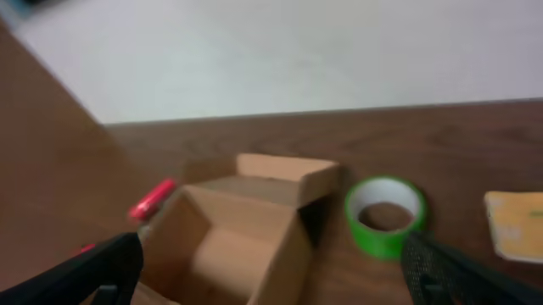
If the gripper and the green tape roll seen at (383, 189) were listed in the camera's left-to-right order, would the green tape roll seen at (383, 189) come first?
no

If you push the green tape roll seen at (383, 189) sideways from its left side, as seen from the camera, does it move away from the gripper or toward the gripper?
away from the gripper

